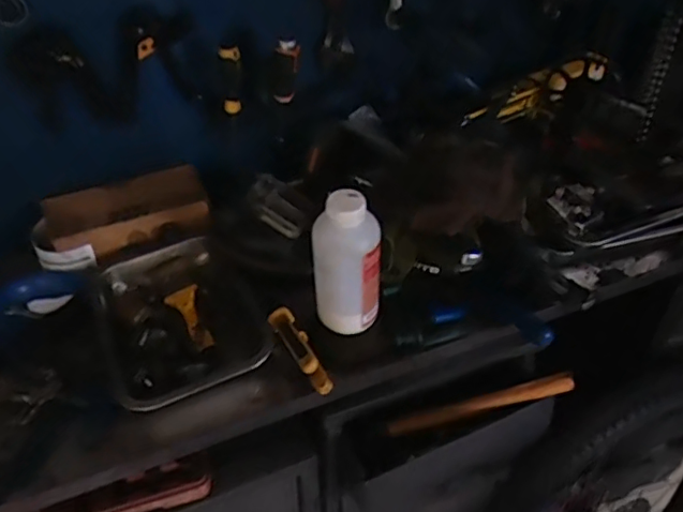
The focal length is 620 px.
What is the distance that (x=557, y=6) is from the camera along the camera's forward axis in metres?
1.037

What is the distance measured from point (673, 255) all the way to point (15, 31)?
92.7 cm

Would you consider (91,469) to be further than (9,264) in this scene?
No

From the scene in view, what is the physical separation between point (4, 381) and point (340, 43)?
0.632m

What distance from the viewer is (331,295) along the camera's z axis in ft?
2.262

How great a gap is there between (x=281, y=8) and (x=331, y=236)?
0.379 meters

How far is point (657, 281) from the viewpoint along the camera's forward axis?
36.27 inches

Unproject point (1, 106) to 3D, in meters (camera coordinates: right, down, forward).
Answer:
(-0.419, -0.184, 0.773)

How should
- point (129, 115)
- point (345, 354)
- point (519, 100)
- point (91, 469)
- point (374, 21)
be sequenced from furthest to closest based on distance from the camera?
point (519, 100)
point (374, 21)
point (129, 115)
point (345, 354)
point (91, 469)

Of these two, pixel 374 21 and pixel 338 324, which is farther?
pixel 374 21

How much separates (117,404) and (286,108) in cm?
46.5

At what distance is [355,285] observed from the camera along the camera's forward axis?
2.204 feet

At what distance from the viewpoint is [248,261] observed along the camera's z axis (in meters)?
0.838

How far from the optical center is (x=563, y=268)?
866mm

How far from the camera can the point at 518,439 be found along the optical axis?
2.887 feet

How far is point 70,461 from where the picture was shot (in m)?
0.657

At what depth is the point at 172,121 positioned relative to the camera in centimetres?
86.2

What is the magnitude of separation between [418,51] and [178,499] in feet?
2.321

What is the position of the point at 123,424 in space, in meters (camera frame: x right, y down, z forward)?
(-0.236, 0.183, 0.677)

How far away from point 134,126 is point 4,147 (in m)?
0.161

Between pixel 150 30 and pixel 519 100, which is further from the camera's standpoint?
pixel 519 100

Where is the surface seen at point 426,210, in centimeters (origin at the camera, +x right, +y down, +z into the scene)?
(10.4, -5.6, 76.3)

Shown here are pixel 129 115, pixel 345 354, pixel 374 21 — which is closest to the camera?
pixel 345 354
